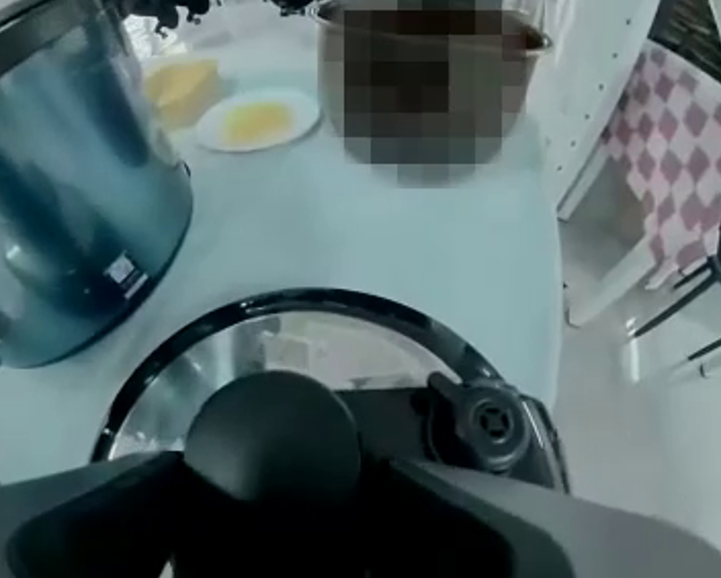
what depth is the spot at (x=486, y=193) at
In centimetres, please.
Somewhere near 28.9 centimetres.
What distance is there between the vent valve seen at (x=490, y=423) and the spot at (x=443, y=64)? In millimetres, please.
Somewhere around 212 millimetres.
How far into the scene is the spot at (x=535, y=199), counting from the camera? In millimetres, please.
The depth is 291 millimetres.
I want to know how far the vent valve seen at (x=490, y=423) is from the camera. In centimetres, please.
The depth is 10.2 centimetres.
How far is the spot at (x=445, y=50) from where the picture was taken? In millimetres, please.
The camera is 175 millimetres from the spot at (x=445, y=50).
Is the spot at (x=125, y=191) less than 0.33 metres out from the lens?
yep
